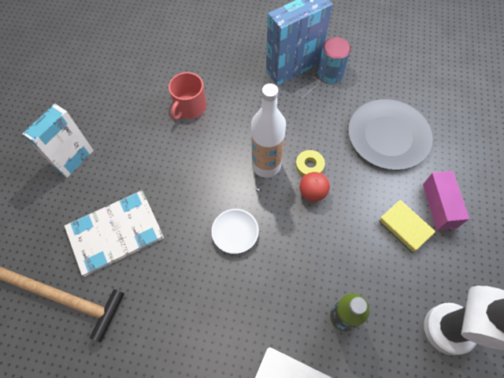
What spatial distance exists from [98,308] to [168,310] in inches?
5.98

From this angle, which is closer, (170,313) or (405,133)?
(170,313)

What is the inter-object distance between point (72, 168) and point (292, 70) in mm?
649

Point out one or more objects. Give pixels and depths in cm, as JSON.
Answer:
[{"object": "bowl", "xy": [235, 231], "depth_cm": 99.3}, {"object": "box", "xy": [296, 38], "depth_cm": 105.7}]

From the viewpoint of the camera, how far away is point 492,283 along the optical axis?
93.8 centimetres

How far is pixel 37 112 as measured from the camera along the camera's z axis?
115.2 cm

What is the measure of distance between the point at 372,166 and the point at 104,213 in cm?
68.3

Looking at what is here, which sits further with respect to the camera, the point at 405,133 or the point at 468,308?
the point at 405,133

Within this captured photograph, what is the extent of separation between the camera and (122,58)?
123.3 cm

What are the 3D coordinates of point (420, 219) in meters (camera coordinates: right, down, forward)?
(0.398, 0.072, 0.979)

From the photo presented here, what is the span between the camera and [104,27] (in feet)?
4.222

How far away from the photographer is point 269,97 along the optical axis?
2.624 feet

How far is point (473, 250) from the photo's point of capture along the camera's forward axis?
972mm

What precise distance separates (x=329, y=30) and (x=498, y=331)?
95.0 cm

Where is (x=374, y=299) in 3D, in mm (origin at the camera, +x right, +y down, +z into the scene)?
(274, 248, 925)

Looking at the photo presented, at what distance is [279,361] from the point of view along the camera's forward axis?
862 millimetres

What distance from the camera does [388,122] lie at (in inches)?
44.21

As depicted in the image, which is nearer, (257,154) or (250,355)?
(250,355)
